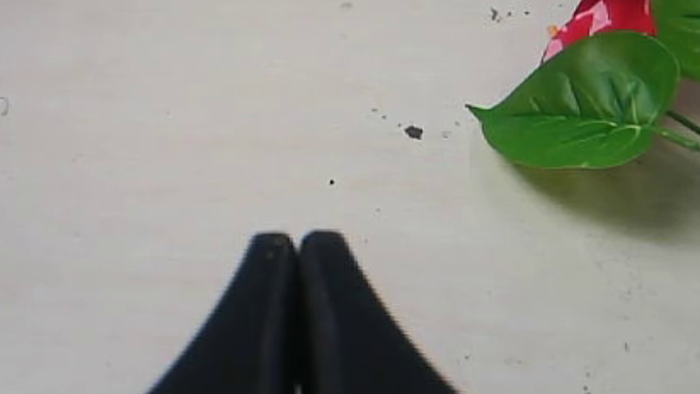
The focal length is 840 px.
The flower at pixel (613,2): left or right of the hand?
The answer is right.
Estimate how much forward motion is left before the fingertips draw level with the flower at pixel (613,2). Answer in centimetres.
27.0cm from the fingertips.
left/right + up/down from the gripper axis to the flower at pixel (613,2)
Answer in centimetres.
It's 14.7cm right and 3.3cm down in the gripper's frame.
